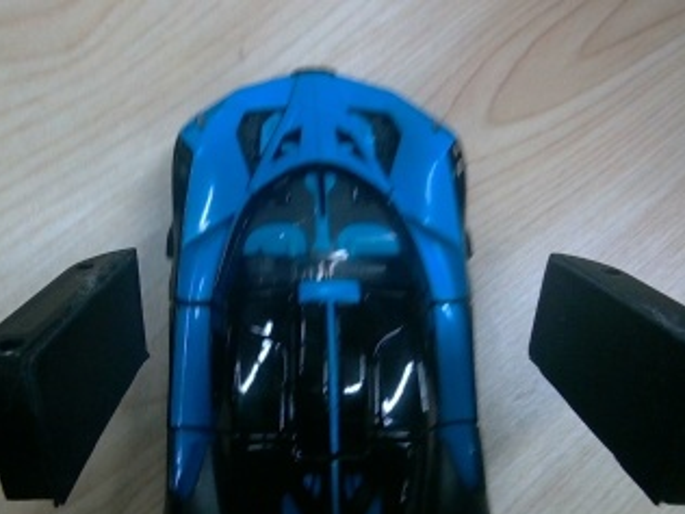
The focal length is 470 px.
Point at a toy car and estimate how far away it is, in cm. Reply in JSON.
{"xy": [321, 430], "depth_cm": 7.5}
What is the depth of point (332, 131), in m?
0.103
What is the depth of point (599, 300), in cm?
7.9
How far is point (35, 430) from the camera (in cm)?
6.4
